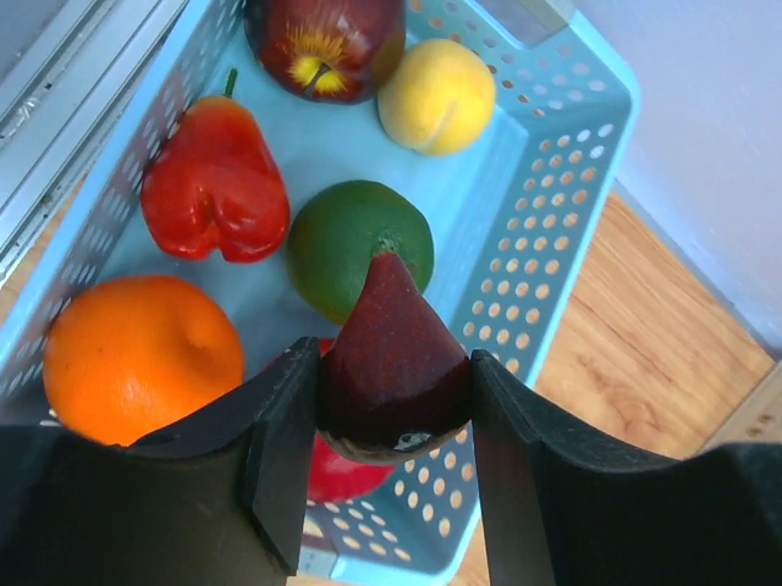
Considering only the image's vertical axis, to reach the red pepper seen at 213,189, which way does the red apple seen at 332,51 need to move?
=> down
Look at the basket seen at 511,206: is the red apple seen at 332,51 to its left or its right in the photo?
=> left
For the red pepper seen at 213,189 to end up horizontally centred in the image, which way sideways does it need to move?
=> right
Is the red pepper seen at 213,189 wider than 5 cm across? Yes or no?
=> yes
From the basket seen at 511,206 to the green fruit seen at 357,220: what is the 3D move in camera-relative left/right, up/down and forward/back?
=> left by 9.3 cm, down by 2.3 cm and back by 8.7 cm
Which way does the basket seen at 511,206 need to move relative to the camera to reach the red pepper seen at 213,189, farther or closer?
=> closer
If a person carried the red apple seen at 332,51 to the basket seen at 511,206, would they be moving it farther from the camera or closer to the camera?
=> farther
